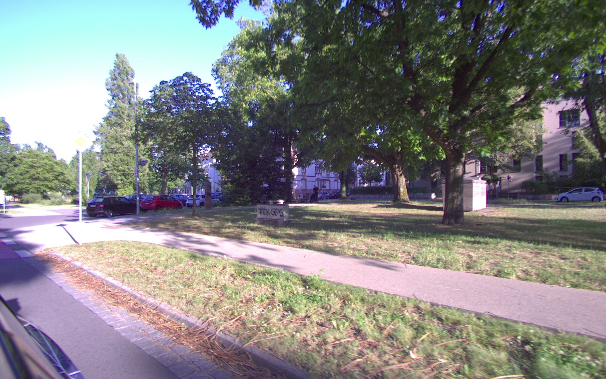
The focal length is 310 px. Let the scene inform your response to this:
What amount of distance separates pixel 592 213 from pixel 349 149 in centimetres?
1300

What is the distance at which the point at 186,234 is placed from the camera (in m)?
9.76

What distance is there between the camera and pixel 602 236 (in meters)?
7.44

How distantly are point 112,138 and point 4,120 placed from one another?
1130 centimetres

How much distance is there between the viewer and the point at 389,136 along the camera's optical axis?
64.4 feet

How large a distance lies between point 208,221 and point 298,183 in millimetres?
53416

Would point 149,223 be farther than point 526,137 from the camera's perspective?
No

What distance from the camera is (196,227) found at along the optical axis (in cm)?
1122

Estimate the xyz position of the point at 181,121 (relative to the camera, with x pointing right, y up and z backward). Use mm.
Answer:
(-5379, 2977, -14465)

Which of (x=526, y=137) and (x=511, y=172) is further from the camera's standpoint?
(x=511, y=172)

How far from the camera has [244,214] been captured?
1595 centimetres

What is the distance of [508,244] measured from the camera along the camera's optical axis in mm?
6451

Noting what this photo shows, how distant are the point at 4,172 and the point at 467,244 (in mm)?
45151

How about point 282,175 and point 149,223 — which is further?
point 282,175

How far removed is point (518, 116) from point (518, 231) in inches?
115

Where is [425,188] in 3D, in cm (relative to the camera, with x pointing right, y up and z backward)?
(1805, -3, -4480)

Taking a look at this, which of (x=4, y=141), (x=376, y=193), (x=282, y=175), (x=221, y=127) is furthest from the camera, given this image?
(x=376, y=193)

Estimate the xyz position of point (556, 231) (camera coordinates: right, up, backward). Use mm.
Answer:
(6776, -1104, -8253)

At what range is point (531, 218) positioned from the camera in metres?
11.5

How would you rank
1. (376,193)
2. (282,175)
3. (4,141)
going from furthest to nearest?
(376,193)
(4,141)
(282,175)

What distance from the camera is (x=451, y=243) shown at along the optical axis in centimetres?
664

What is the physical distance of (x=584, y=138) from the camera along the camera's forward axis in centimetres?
3379

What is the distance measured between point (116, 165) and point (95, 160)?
4.14 m
